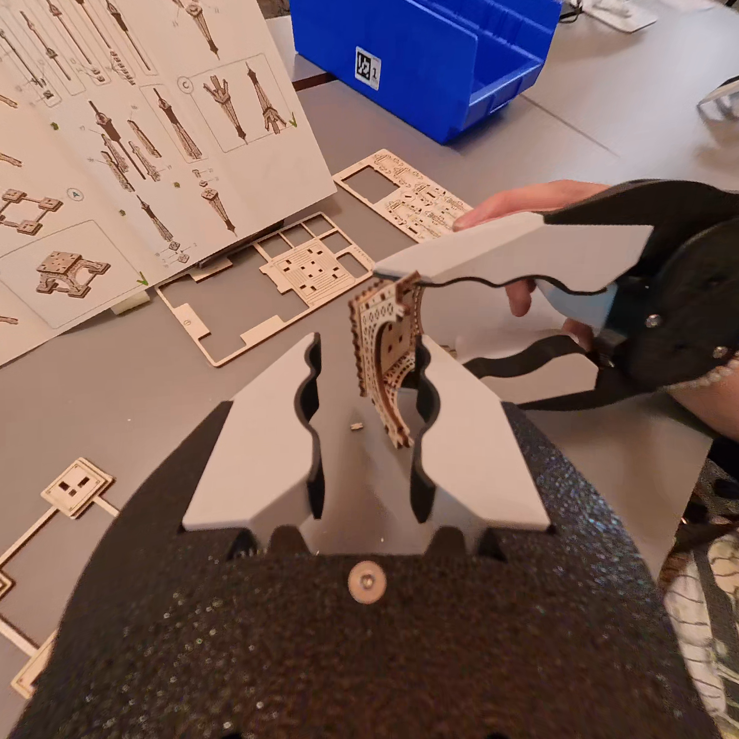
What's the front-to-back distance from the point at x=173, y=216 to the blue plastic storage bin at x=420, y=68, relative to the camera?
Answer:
0.114 m.
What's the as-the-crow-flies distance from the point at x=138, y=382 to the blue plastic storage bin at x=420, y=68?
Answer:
0.428 m.
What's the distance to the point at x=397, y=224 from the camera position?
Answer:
0.317 m.
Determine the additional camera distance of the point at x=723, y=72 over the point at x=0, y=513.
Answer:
0.529 m.
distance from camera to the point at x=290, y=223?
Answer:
0.299 m.
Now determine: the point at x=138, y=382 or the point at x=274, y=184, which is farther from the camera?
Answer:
The point at x=274, y=184.
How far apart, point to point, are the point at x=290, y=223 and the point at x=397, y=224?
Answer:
0.107 m.
